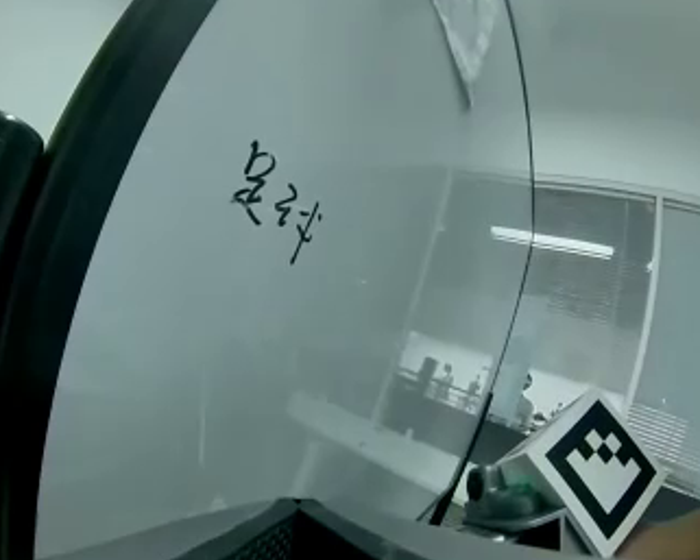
In this picture, how far from the camera is pixel [18, 345]? Answer in inches. Leave out the unit.

2.1

For this image, determine the depth of the handwriting at [286, 208]. Answer in inches. Leave out the unit.

5.1

how much deeper in the frame is pixel [404, 373] than pixel [158, 229]
Answer in inches. Leave out the unit.

7.8

In this picture, how far from the camera is pixel [509, 192]? Answer in inches. Leave out the unit.

22.4

